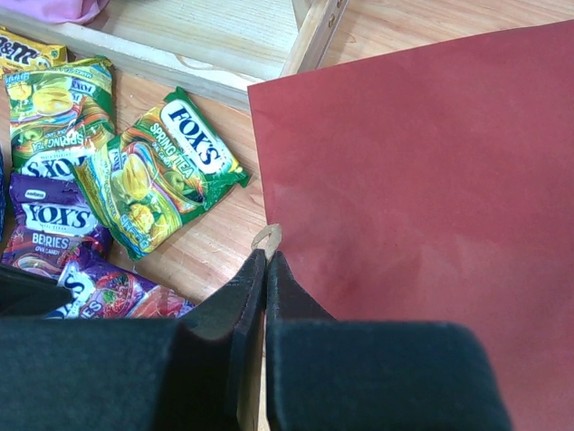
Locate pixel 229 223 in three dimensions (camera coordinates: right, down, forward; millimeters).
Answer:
(-59, 8, 362)

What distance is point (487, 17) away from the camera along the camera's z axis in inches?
13.81

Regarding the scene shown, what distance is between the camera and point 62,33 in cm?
38.1

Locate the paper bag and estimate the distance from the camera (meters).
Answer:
(431,162), 0.246 meters

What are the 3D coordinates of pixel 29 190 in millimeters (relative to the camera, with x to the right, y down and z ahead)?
(-292, -28, 392)

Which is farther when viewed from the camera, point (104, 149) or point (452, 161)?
point (104, 149)

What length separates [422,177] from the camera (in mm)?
242

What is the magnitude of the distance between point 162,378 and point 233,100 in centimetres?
36.0

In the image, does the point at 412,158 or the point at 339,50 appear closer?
the point at 412,158

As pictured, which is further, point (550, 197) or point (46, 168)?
point (46, 168)

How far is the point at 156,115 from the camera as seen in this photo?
369mm

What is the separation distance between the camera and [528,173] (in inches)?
9.22

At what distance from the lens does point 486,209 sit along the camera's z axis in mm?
230

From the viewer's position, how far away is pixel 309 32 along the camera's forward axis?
1.067 ft

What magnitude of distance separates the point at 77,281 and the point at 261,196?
0.188 metres

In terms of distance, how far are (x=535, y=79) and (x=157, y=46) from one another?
1.258ft

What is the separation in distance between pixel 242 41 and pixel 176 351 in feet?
1.367

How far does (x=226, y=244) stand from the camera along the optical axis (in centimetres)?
35.9
